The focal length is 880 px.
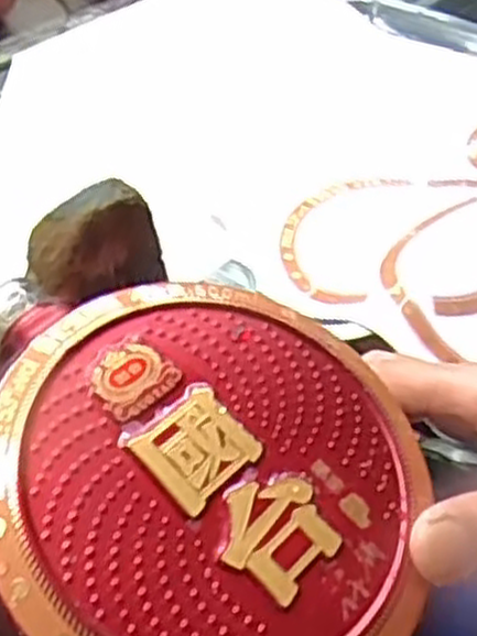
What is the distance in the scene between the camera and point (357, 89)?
0.76 meters

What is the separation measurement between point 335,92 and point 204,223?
0.18 metres

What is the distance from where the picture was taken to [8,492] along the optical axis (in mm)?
226

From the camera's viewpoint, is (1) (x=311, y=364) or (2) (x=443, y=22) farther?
(2) (x=443, y=22)

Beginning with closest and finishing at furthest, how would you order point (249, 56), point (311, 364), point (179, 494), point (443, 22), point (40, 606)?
point (40, 606) < point (179, 494) < point (311, 364) < point (443, 22) < point (249, 56)

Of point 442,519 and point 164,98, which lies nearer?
point 442,519

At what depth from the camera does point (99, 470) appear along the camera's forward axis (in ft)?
0.77

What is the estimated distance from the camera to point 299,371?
271 millimetres

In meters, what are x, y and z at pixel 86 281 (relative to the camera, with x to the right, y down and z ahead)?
(-0.052, -0.013, 0.302)

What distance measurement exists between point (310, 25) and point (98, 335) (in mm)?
552

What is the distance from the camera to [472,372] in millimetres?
290

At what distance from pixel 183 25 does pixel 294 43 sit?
0.321ft

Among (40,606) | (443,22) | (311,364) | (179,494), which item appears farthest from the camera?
(443,22)

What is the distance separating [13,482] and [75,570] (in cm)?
2.7

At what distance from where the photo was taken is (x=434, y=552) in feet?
0.81

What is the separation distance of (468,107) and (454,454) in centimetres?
47.1

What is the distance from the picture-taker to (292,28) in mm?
743

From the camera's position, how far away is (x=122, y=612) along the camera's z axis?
218mm

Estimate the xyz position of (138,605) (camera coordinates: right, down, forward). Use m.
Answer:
(-0.025, 0.070, 0.220)

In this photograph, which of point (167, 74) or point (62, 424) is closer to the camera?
point (62, 424)

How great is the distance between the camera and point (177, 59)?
77.1 centimetres

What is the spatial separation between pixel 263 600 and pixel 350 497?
4.0 cm

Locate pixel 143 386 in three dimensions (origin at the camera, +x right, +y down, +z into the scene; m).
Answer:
(-0.027, 0.020, 0.252)
